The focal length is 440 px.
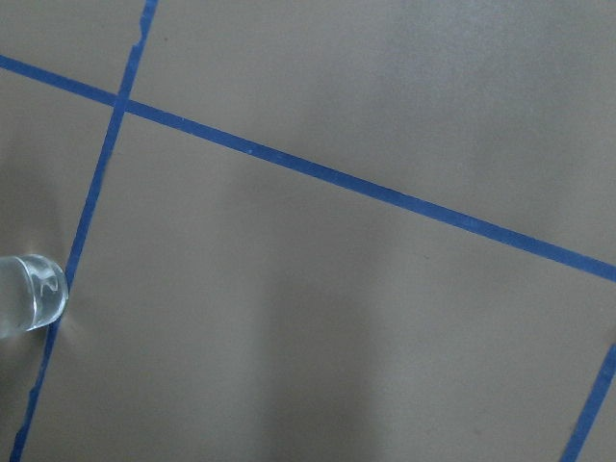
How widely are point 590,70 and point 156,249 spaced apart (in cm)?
33.7

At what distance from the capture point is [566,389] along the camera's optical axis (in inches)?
12.18

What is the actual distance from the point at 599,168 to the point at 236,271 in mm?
265

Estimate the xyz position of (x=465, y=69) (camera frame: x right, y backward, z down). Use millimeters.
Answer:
(108, -309, -111)

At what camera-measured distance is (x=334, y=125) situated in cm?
32.6

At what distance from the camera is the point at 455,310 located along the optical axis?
31.8 cm

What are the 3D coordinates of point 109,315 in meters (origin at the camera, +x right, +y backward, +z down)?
(-0.163, -0.363, 0.070)

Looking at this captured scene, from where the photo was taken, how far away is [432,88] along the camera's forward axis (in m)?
0.313

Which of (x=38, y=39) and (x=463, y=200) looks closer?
(x=463, y=200)

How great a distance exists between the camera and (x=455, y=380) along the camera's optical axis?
321 millimetres

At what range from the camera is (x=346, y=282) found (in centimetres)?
33.0

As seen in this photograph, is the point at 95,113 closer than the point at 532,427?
No

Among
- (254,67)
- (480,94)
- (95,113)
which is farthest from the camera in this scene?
(95,113)

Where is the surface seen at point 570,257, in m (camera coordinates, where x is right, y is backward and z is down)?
(0.178, -0.304, 0.019)

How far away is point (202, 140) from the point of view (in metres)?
0.343

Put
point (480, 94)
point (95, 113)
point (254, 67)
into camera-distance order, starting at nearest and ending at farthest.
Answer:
point (480, 94) < point (254, 67) < point (95, 113)

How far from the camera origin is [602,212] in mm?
299

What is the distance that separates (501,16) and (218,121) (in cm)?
21.4

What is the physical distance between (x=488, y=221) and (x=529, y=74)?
0.104m

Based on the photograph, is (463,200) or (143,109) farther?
(143,109)

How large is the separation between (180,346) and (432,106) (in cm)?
26.4

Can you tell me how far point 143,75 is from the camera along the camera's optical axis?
348 millimetres

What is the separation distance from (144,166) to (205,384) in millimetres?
179
